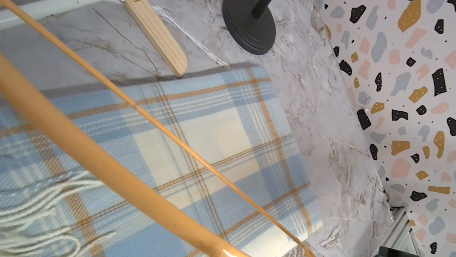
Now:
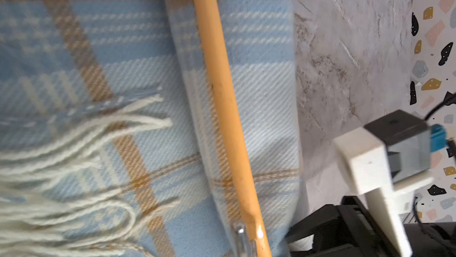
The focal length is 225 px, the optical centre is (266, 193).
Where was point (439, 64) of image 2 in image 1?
[377, 90]
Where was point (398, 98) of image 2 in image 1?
[342, 126]
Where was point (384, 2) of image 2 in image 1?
[300, 63]
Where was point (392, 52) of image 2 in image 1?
[322, 94]
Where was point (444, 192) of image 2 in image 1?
[426, 198]
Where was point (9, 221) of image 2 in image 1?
out of view
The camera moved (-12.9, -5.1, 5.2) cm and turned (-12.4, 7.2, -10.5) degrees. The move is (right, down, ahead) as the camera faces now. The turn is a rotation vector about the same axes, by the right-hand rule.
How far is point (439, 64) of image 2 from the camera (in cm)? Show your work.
Match in image 1: (377, 90)
Lens distortion: small, but non-square pixels can throw off triangulation
Depth ≈ 53.5 cm
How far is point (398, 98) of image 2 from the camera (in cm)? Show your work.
Match in image 1: (342, 126)
Lens distortion: small, but non-square pixels can throw off triangulation
Depth ≈ 48.9 cm
